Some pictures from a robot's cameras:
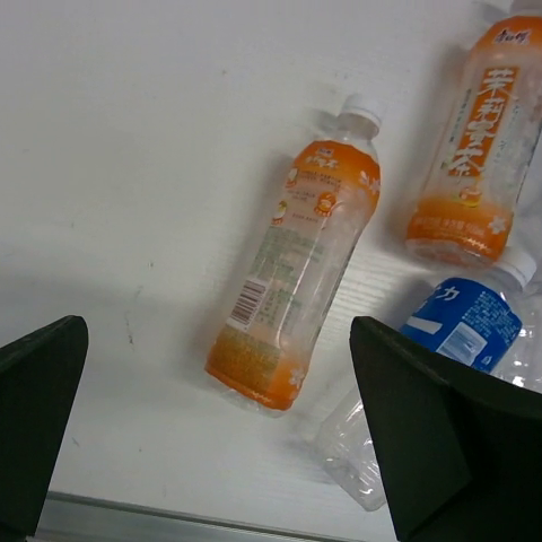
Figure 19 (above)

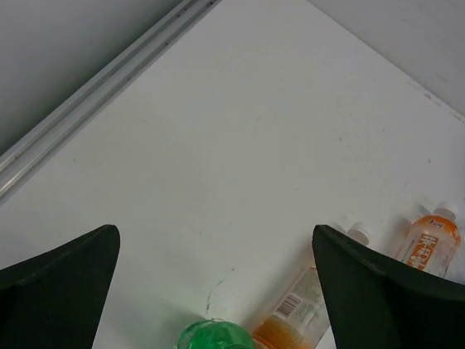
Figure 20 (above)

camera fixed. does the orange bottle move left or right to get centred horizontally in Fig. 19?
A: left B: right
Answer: A
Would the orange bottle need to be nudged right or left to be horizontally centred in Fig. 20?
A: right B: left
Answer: B
